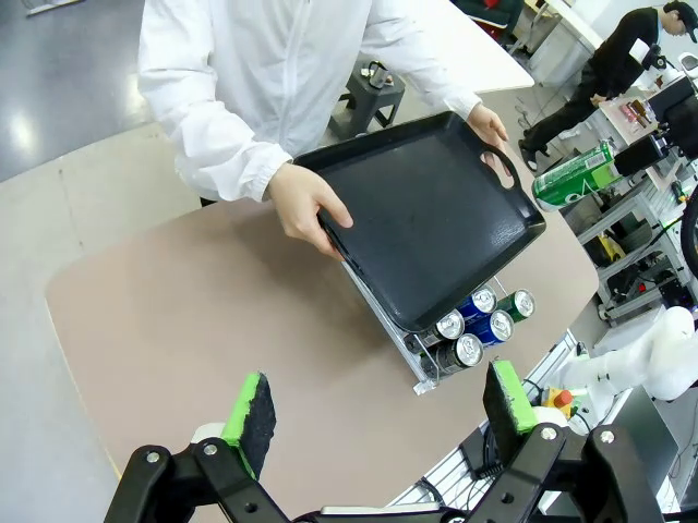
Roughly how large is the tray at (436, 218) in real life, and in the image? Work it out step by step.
Actual span: about 28.6 cm
Edge pixels: (373, 132), (480, 286)
Span in pixels = sqrt((480 - 373)^2 + (286 - 132)^2) = 188 px
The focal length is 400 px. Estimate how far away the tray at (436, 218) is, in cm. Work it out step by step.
Depth = focal length * actual span / span in pixels = 400 * 28.6 / 188 = 60.9 cm
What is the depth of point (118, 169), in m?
1.551
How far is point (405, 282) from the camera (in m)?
0.525
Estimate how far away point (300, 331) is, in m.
0.636
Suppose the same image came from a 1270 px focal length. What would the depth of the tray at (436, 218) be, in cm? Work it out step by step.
Depth = focal length * actual span / span in pixels = 1270 * 28.6 / 188 = 193.2 cm
